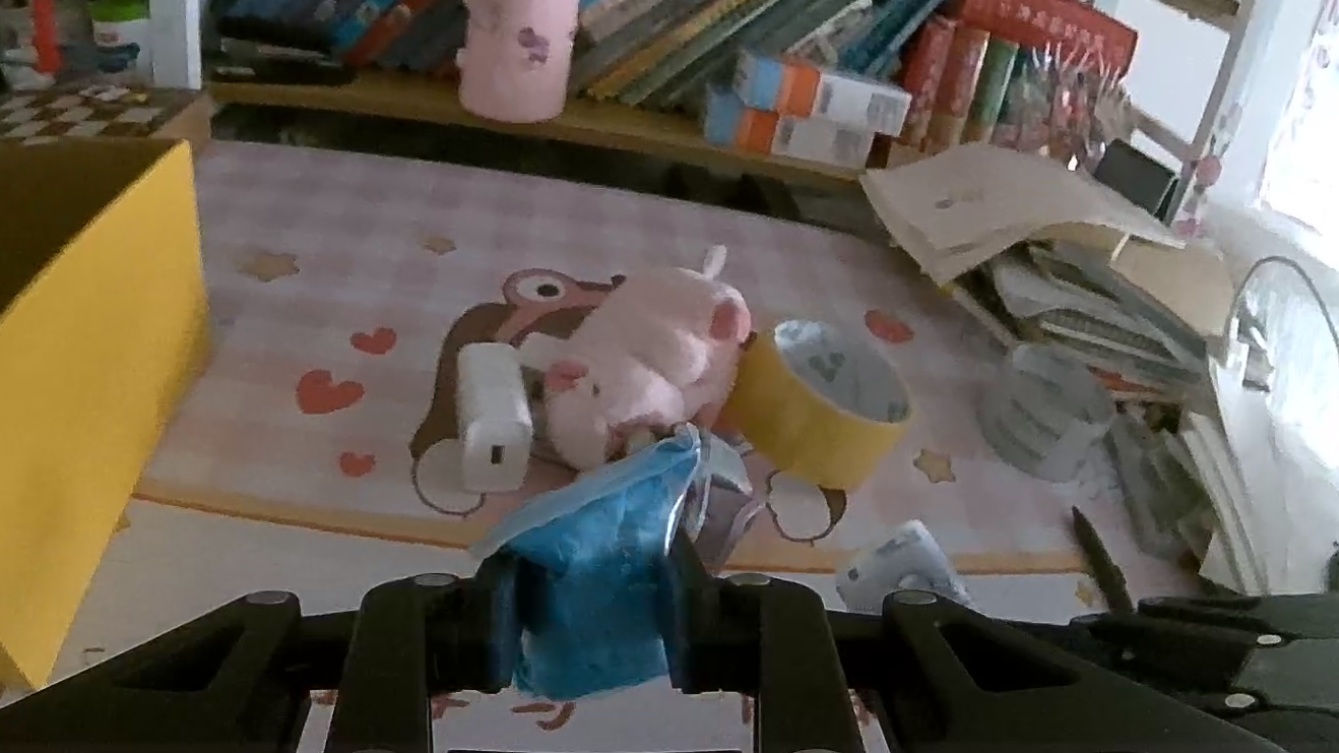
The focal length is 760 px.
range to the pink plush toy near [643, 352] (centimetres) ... 32
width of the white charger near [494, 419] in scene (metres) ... 0.03
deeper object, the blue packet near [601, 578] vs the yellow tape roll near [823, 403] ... yellow tape roll
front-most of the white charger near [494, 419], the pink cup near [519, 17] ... white charger
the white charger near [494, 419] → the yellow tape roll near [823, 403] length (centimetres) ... 14
